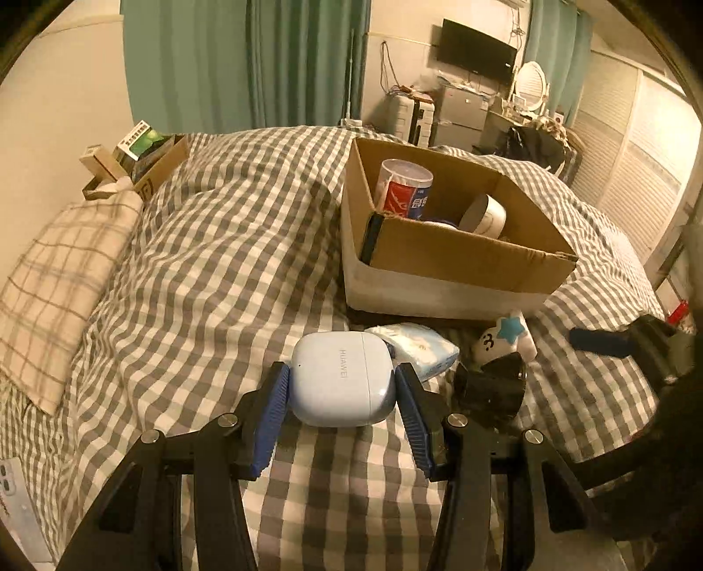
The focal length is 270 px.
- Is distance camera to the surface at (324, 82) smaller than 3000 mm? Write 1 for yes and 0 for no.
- 1
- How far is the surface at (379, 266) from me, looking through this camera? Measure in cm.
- 18.2 cm
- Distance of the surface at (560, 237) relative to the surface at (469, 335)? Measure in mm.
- 147 mm
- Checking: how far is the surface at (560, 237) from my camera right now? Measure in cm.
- 20.7 cm
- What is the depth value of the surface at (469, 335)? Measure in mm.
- 244 mm
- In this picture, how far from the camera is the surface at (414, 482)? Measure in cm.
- 11.6 cm
